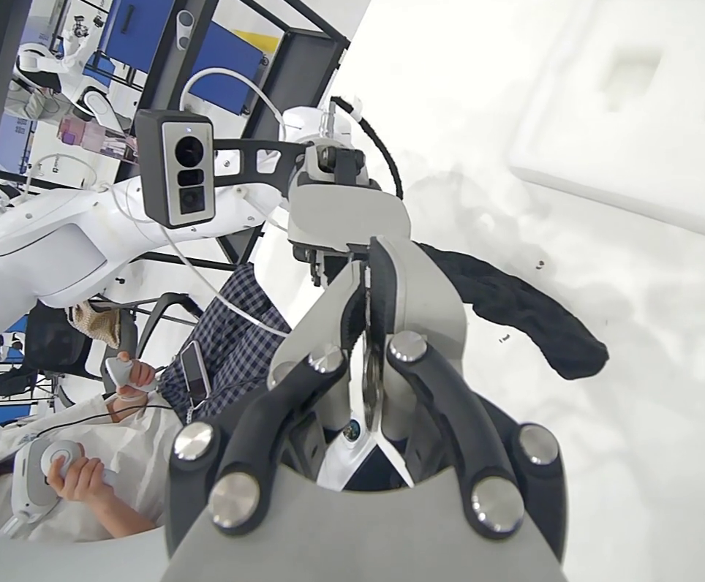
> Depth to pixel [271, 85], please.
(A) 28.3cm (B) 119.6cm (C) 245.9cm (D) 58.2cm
B
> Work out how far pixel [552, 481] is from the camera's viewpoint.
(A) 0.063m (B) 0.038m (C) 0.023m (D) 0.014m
A
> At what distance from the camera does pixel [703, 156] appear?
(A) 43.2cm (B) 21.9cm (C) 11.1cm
B
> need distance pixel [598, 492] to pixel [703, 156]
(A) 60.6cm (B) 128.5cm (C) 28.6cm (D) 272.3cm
C
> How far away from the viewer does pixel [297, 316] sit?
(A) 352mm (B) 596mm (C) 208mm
B
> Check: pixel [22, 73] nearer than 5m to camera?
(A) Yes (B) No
A
